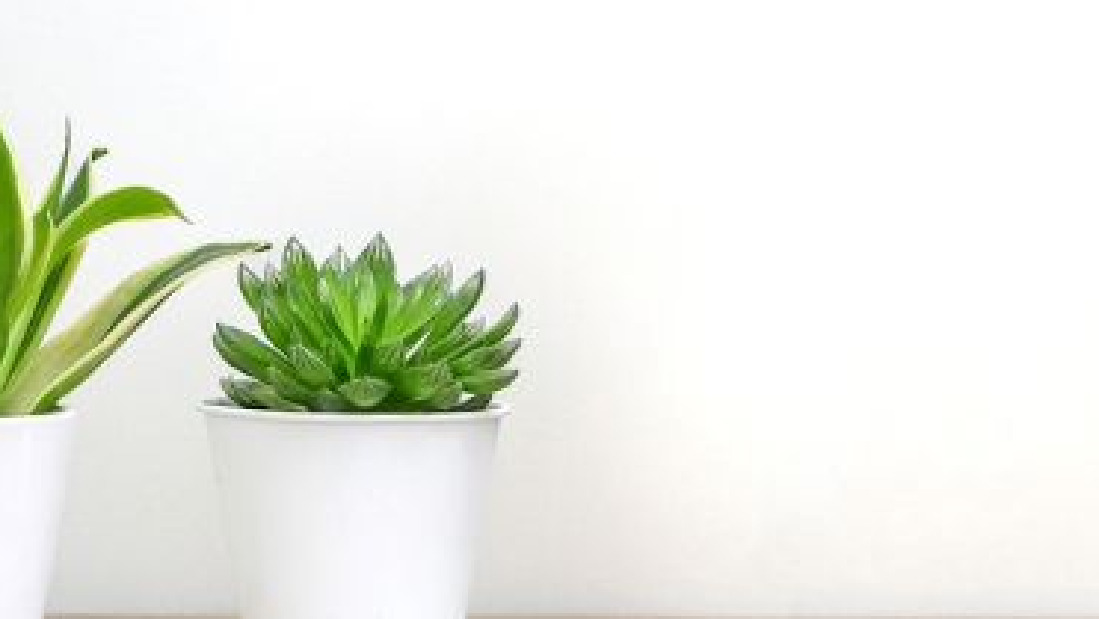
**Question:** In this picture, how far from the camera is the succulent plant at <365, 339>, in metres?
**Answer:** That's 1.61 m.

